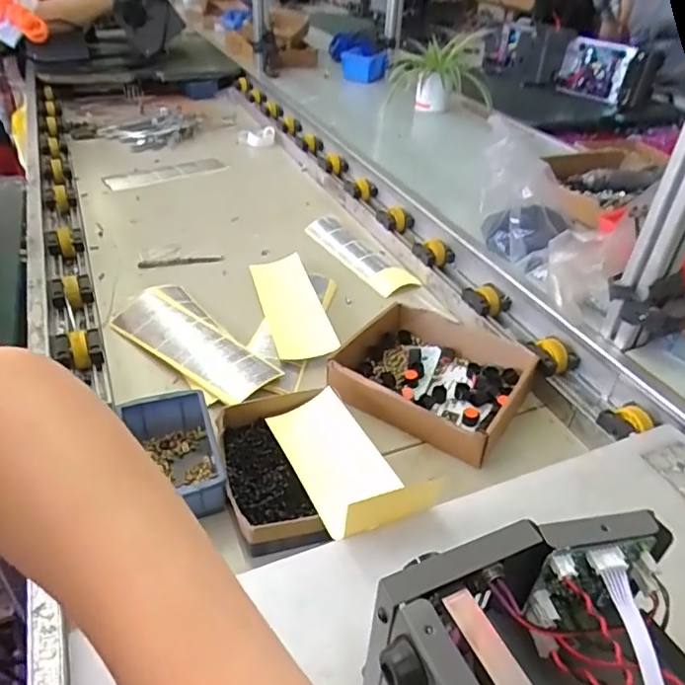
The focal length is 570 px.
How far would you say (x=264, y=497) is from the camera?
21.65 inches

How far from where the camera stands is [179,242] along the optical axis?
1.017m

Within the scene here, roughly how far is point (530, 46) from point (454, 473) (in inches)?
68.96

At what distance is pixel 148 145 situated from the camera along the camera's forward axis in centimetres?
145.3

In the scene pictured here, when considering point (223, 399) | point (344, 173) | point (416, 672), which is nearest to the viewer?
point (416, 672)

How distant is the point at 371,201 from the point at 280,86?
89.9 centimetres

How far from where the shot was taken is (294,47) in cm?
189.7

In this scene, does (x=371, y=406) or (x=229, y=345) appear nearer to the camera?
(x=371, y=406)

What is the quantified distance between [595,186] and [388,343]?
0.614 meters

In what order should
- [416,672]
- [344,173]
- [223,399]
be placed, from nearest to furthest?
[416,672] → [223,399] → [344,173]

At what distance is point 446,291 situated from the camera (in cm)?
89.2

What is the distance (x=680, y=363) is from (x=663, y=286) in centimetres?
9.8

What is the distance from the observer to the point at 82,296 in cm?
79.1

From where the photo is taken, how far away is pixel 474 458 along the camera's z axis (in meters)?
0.629

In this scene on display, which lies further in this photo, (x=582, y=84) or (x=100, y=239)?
(x=582, y=84)

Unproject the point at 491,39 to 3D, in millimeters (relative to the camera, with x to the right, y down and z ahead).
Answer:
(546, -1112, 2090)

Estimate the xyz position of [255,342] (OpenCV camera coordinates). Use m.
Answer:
(-0.122, -0.001, 0.794)

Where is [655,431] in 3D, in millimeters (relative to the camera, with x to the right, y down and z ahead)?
(330, 94, 598)

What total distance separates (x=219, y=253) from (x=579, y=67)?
1.437 metres

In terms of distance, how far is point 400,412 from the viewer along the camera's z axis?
662 mm

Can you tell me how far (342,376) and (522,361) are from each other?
9.60 inches

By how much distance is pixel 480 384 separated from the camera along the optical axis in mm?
736

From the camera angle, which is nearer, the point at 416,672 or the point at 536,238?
the point at 416,672
